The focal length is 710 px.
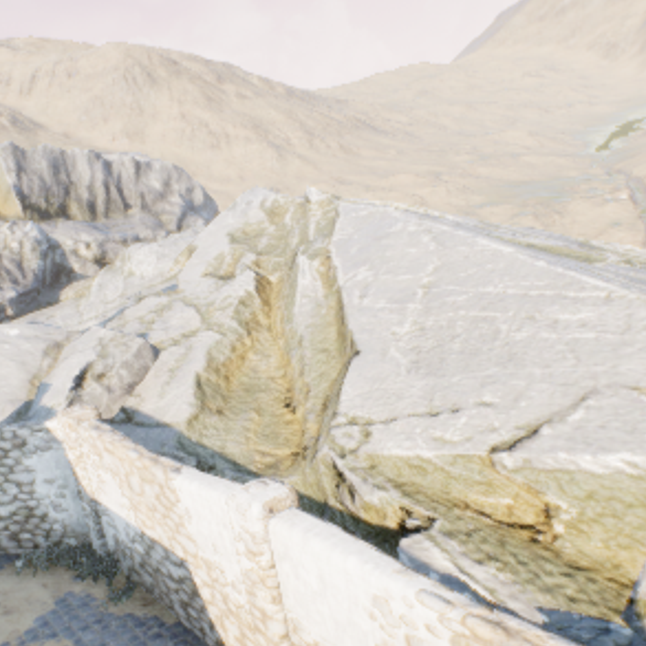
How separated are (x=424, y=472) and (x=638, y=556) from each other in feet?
9.07

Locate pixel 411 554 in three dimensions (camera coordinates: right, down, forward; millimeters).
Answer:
(1014, 2774, 8305)

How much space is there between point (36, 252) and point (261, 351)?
17.7 m

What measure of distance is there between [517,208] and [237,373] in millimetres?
46207

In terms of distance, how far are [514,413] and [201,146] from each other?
68.5 meters

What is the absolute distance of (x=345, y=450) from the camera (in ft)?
34.8

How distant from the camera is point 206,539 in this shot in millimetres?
9639

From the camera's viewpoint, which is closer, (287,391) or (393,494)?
(393,494)

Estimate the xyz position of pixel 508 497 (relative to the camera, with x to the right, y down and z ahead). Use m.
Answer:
(2.30, 2.24, 9.05)

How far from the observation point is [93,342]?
53.5 ft

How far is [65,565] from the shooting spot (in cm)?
1378

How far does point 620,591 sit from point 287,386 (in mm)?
8376

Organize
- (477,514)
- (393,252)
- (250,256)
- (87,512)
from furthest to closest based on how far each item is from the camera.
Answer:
(250,256) → (393,252) → (87,512) → (477,514)

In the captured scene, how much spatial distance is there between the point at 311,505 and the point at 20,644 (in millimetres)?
5660

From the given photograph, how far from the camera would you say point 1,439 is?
1403 centimetres

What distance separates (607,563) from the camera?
824 centimetres

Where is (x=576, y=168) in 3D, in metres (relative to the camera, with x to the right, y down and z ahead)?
(24.08, -14.51, 73.19)

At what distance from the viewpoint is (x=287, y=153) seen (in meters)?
73.9

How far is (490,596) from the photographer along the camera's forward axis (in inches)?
291

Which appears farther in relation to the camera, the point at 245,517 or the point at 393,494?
the point at 393,494

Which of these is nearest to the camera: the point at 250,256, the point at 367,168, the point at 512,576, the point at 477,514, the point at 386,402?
the point at 512,576

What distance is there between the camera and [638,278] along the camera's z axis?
12821mm

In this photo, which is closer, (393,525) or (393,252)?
(393,525)
